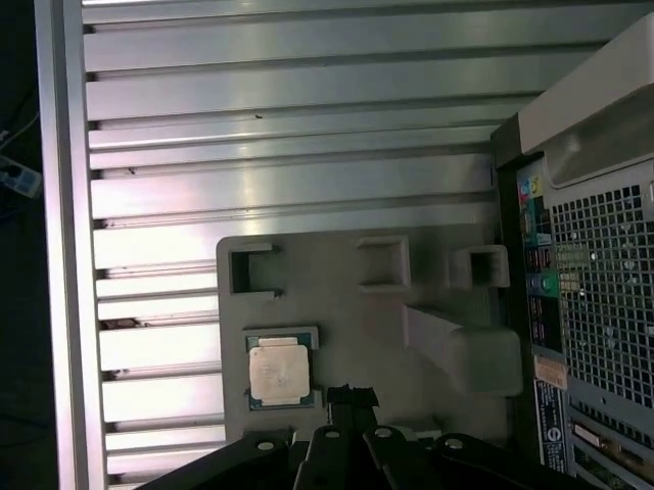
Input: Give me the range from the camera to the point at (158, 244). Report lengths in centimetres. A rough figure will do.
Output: Approximately 32 centimetres
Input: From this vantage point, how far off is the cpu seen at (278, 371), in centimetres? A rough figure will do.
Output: Approximately 30 centimetres
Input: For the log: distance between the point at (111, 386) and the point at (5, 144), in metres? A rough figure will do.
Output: Approximately 1.18 metres
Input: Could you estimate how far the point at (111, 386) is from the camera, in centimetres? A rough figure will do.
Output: Approximately 31 centimetres
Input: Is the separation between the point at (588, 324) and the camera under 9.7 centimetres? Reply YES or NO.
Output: NO
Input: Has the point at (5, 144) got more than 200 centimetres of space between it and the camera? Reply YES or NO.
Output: NO
